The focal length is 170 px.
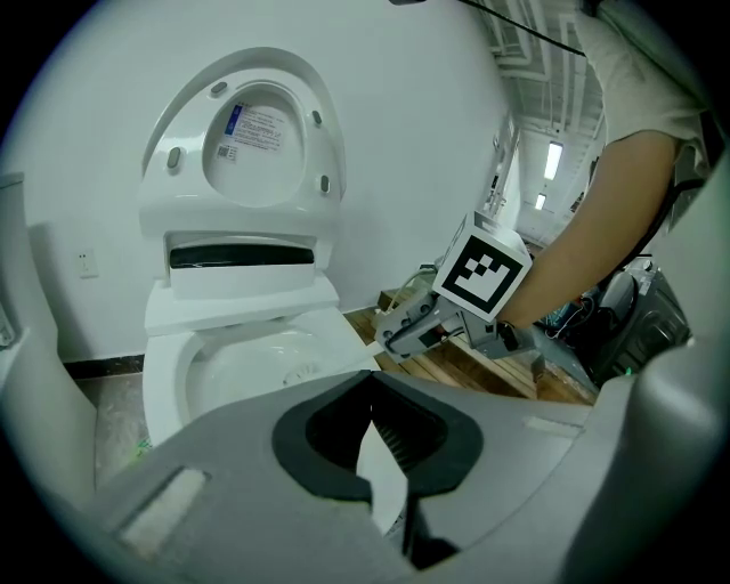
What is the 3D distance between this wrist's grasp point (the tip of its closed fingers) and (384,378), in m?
0.015

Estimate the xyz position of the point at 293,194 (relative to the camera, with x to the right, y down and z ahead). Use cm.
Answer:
(-14.5, -18.6, 29.9)

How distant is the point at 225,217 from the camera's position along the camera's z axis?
9.07 inches

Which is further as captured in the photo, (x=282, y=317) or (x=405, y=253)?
(x=405, y=253)

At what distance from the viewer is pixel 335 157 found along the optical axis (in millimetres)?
343

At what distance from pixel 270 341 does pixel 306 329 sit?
10.1 cm

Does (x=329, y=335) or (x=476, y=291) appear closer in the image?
(x=476, y=291)

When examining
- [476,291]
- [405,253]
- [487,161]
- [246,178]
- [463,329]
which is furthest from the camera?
[487,161]

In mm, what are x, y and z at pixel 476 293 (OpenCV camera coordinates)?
(90, 4, 129)

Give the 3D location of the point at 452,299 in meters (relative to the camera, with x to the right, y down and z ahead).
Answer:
(0.074, 0.009, 0.140)

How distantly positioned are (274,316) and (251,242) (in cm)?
15.6

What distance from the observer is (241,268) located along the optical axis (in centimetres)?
27.4

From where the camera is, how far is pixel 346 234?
70.3 cm

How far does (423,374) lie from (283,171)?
84.2 centimetres

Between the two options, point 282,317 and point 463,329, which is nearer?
point 463,329

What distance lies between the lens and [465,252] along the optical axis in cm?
12.3

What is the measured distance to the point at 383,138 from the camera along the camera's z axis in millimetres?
567

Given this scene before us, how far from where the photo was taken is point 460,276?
0.131 metres

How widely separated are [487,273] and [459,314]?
0.155 feet

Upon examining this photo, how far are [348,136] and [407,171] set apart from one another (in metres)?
0.364

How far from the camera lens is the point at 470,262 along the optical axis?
0.406 feet

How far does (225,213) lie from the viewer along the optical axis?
228mm

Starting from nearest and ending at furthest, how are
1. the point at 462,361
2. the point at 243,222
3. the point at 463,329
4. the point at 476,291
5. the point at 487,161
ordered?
the point at 476,291, the point at 463,329, the point at 243,222, the point at 462,361, the point at 487,161

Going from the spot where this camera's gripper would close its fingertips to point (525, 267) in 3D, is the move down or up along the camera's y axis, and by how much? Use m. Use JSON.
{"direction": "up", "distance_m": 0.070}

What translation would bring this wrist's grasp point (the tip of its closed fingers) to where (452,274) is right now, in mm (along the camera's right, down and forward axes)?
(62, -66, 24)

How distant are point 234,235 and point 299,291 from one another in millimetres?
175

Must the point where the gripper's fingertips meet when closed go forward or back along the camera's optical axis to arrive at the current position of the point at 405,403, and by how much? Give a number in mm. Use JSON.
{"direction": "back", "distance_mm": 40}
